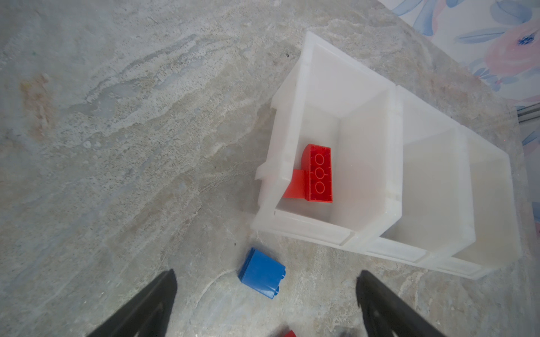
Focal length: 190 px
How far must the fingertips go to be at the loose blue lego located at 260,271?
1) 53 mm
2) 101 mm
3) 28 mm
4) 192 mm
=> 2) 101 mm
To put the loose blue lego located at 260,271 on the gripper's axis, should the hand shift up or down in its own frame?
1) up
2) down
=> 2) down
